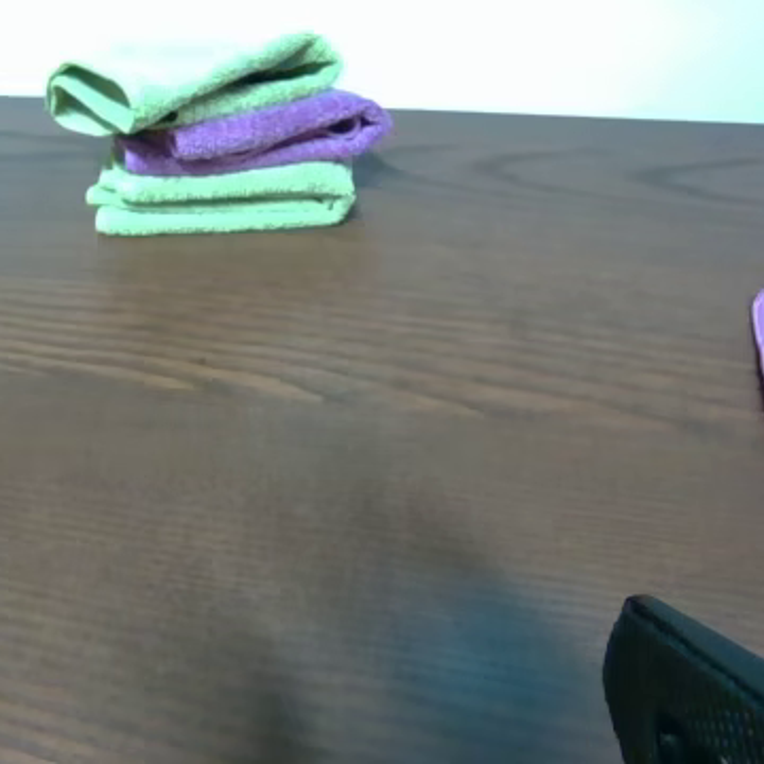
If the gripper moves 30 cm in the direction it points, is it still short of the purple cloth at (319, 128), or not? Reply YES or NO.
YES
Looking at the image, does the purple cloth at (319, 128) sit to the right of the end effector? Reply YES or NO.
YES
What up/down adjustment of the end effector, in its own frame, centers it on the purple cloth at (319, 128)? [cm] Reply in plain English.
In the wrist view, the vertical jog that puts the tool tip in line with the purple cloth at (319, 128) is 2.7 cm up.
